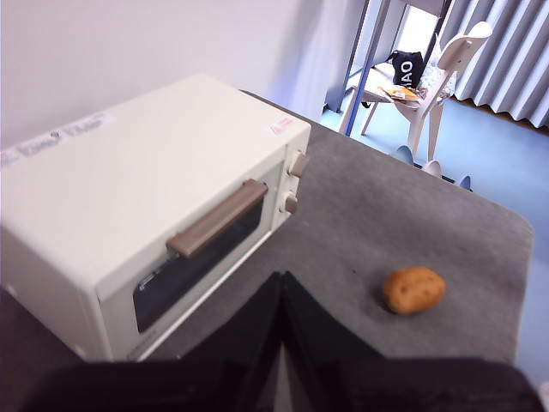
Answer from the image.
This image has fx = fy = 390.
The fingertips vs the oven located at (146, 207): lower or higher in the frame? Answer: In the frame, the fingertips appear lower than the oven located at (146, 207).
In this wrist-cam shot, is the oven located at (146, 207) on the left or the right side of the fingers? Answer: Going by the photo, left.
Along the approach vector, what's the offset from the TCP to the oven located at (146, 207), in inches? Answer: The oven located at (146, 207) is 9.7in ahead.
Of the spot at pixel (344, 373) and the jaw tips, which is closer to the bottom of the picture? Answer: The spot at pixel (344, 373) is closer to the bottom edge than the jaw tips.
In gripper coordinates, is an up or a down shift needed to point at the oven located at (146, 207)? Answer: Move the gripper down.
